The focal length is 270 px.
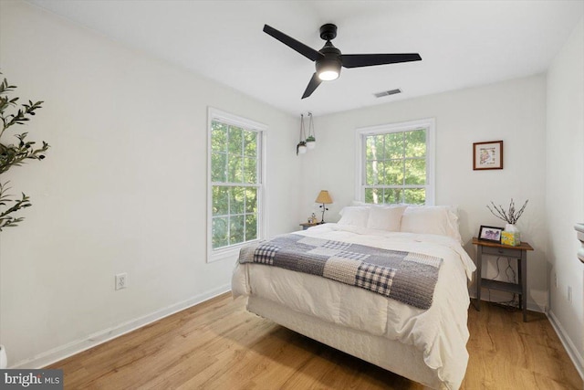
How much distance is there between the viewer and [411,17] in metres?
1.95

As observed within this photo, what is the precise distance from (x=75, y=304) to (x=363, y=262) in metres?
2.19

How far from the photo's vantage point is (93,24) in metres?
2.06

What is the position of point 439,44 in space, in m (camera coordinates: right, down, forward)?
(1.26, -1.29, 2.28)

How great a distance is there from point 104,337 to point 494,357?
3050mm

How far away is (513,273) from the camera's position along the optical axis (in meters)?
2.95

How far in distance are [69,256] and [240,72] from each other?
2.26 meters

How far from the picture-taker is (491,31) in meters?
2.10

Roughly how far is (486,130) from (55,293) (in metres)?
4.41

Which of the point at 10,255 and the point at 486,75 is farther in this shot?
the point at 486,75

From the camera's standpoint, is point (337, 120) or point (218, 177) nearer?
point (218, 177)

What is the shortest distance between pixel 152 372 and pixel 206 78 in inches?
110

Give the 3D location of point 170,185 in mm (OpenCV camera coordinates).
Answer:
(-1231, -92, 2691)

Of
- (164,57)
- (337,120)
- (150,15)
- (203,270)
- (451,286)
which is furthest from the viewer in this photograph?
(337,120)

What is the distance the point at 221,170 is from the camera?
3.33 metres

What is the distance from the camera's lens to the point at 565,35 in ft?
7.00

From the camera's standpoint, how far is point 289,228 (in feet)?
14.4

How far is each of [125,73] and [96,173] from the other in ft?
3.00

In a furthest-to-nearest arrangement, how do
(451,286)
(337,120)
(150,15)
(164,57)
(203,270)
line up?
(337,120), (203,270), (164,57), (150,15), (451,286)

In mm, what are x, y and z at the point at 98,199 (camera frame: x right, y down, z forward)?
(-1579, 37, 2168)

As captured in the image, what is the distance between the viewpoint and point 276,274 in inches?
82.0

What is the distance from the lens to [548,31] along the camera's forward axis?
209cm

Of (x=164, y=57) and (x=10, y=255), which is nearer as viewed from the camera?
(x=10, y=255)
